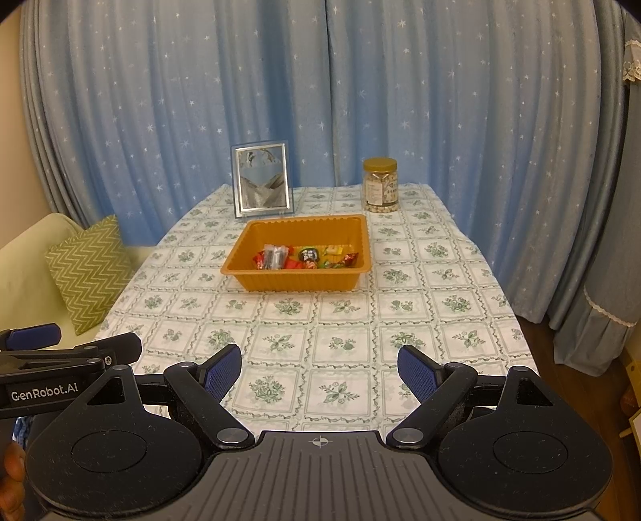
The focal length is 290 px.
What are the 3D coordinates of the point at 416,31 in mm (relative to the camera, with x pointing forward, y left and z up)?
(684, -313, 791)

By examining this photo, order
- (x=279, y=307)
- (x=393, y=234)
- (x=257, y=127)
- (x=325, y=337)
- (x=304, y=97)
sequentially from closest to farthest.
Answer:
(x=325, y=337)
(x=279, y=307)
(x=393, y=234)
(x=304, y=97)
(x=257, y=127)

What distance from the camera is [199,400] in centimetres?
6.9

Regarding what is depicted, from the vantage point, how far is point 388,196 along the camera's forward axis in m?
0.786

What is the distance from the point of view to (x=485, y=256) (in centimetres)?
113.0

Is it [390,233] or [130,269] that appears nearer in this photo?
[390,233]

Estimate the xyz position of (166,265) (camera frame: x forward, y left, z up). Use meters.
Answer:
(0.691, 0.389, 0.030)

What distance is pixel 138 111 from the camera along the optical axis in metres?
0.894

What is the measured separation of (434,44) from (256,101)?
657 millimetres

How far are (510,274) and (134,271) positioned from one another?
177.2cm

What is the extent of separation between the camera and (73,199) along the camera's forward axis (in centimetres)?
111.1

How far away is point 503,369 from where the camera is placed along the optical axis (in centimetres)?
36.6

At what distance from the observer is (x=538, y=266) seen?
1203 millimetres

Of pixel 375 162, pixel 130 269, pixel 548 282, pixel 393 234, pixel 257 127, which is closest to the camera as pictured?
pixel 393 234

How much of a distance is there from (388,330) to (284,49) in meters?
0.952

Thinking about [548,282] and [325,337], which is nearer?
[325,337]

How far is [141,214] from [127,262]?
292 millimetres

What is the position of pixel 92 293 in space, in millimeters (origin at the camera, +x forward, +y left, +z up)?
(963, 922, -65)

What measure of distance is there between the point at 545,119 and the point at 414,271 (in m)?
0.958

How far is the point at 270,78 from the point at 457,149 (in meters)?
0.731

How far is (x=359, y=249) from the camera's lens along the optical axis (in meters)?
0.606

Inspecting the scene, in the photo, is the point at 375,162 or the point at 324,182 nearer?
the point at 375,162

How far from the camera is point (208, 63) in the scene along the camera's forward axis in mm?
811
